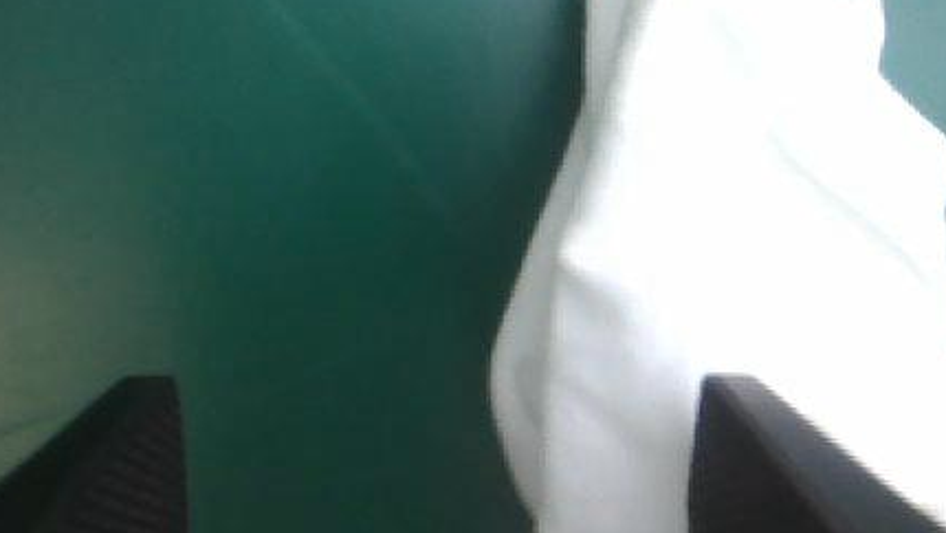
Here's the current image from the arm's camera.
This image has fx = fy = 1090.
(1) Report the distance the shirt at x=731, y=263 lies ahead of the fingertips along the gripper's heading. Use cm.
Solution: 2.5 cm
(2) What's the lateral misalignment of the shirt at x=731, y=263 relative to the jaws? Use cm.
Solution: 3.7 cm right
